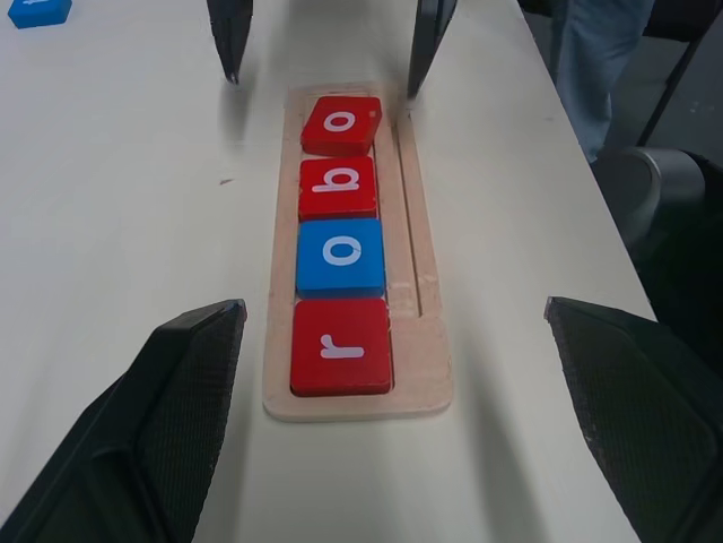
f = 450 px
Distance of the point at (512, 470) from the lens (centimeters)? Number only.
12.0

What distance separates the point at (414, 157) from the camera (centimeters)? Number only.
18.4

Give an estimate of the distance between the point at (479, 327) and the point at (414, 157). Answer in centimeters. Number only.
7.8

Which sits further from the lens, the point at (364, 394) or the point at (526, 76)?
point at (526, 76)

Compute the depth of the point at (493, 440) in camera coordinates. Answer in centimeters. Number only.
12.4

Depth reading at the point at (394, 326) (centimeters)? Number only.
13.9

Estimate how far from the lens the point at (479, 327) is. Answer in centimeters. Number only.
14.3

